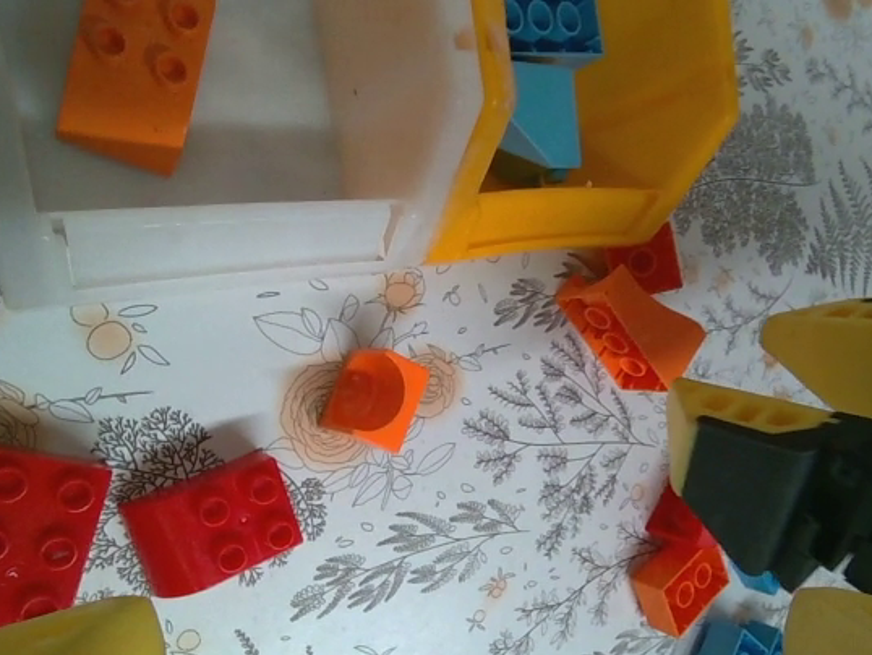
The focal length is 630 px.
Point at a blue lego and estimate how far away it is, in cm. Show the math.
Position in the image: (543, 125)
Opposite edges: (538, 164), (555, 66)
Span in the image = sqrt((555 - 538)^2 + (164 - 66)^2) = 99 px
True span: about 3.8 cm
Depth = focal length * true span / span in the image = 630 * 3.8 / 99 = 24.2 cm
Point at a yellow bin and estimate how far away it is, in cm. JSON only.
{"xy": [658, 106], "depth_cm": 25.4}
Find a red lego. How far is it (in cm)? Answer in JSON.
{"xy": [21, 542], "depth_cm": 16.8}
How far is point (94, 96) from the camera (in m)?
0.174
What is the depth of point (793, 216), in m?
0.401
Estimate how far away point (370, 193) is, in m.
0.216
